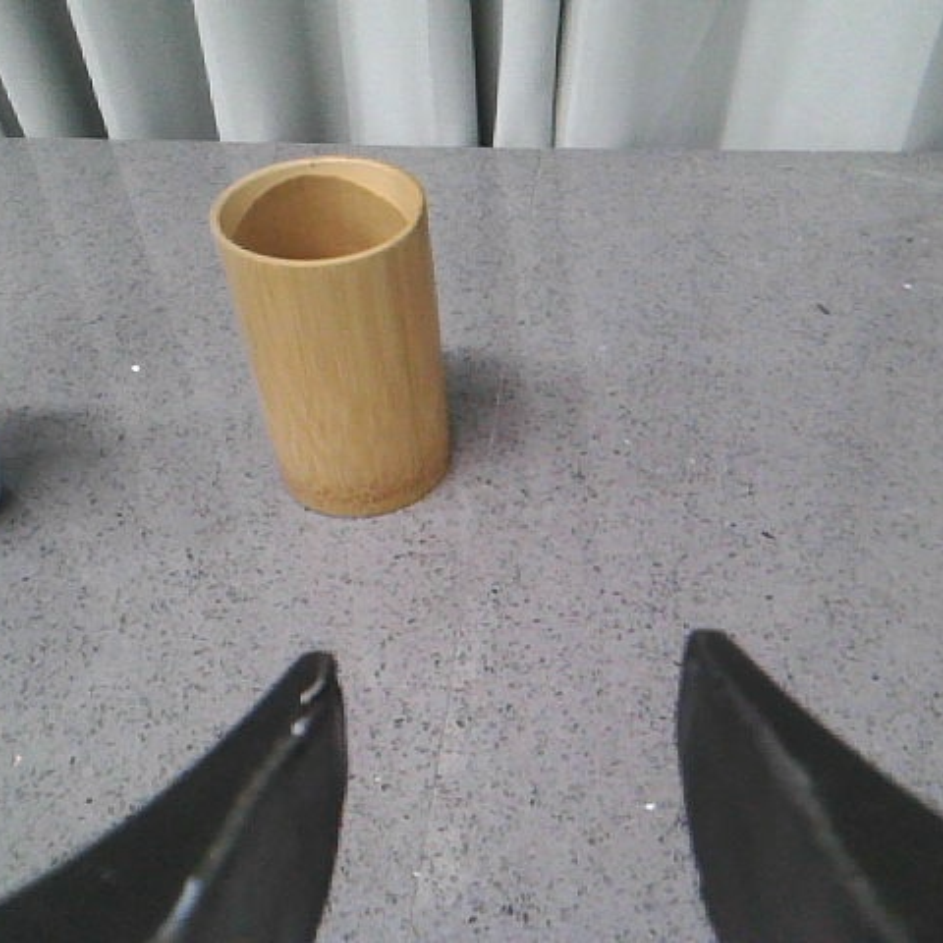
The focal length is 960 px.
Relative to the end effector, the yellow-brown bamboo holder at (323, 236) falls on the left.
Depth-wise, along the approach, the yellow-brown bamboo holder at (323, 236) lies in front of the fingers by 0.309 meters.
